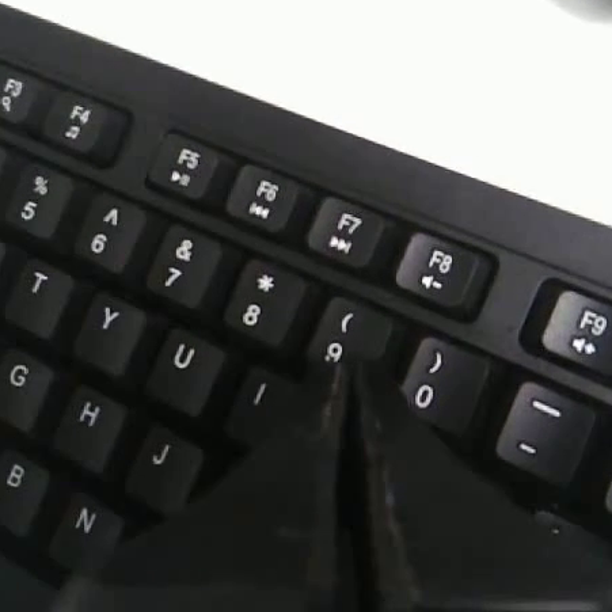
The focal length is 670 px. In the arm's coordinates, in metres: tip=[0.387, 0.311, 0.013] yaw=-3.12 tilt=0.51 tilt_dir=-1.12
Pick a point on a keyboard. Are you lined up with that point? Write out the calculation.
Keyboard: at (144, 244)
Spot straight below the gripper: (356, 442)
Offset right in the picture ≈ -0.047 m
Offset up in the picture ≈ 0.038 m
Picture right, in the arm's axes = (cos(yaw), sin(yaw)) = (cos(-3.12), sin(-3.12)) = (-1.000, -0.022)
Picture up, in the arm's axes = (-sin(yaw), cos(yaw)) = (0.022, -1.000)
Move = offset right × picture right + offset up × picture up = -0.047 × (-1.000, -0.022) + 0.038 × (0.022, -1.000) = (0.048, -0.037) m
Target = tip + move = (0.387, 0.311) + (0.048, -0.037) = (0.435, 0.274) m
Length of the move = √(0.048² + (-0.037)²) = 0.061 m
Lined up (within 0.02 m)? 0.061 ≥ 0.02, so no
